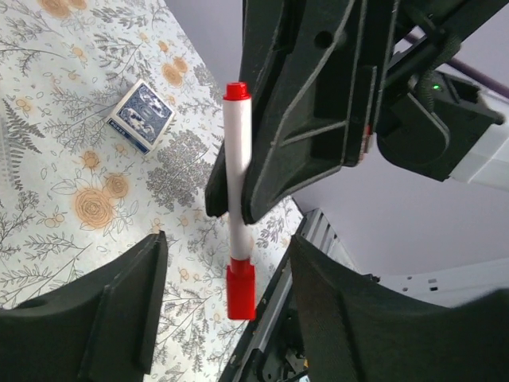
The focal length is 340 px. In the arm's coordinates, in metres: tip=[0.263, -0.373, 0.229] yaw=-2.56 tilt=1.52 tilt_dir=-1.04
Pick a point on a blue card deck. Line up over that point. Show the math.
Blue card deck: at (141, 116)
Spot straight below the gripper: (33, 326)
Gap right in the picture ≈ 0.036 m
Gap up in the picture ≈ 0.254 m
Picture right, in the arm's axes = (cos(yaw), sin(yaw)) = (cos(-2.56), sin(-2.56)) = (-0.836, -0.549)
Picture up, in the arm's axes = (-sin(yaw), cos(yaw)) = (0.549, -0.836)
Move = gap right × picture right + gap up × picture up = 0.036 × (-0.836, -0.549) + 0.254 × (0.549, -0.836) = (0.109, -0.232) m
New position = tip + move = (0.263, -0.373) + (0.109, -0.232) = (0.372, -0.605) m
Length of the move = √(0.109² + (-0.232)²) = 0.256 m
Lined up before the move (within 0.02 m)? 0.256 ≥ 0.02, so no
